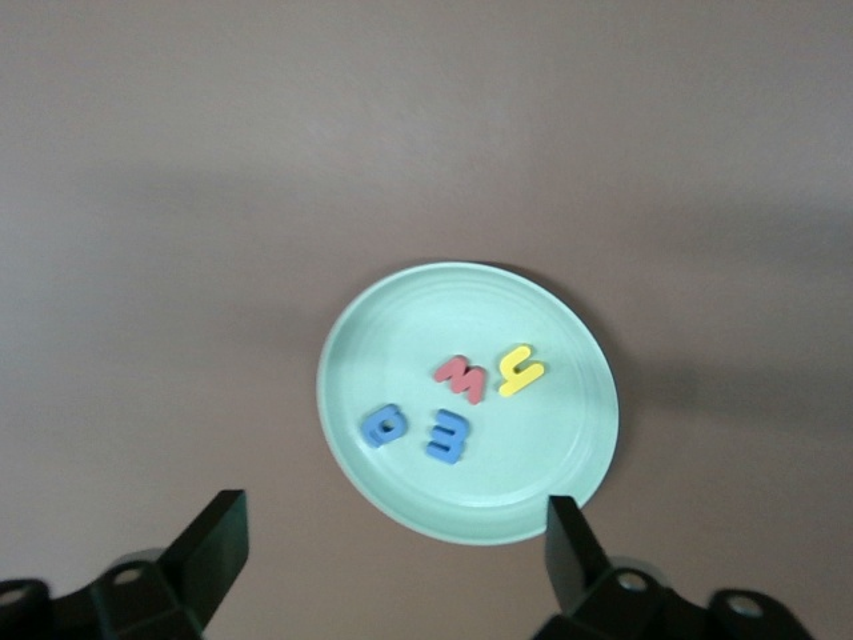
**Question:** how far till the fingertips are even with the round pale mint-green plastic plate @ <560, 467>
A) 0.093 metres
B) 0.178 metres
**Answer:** B

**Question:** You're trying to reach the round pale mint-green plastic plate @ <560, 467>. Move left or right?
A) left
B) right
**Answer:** B

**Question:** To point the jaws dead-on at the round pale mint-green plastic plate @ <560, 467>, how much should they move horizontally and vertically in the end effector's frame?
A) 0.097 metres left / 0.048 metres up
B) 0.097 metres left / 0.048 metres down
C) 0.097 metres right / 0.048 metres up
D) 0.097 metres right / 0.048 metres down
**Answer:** D

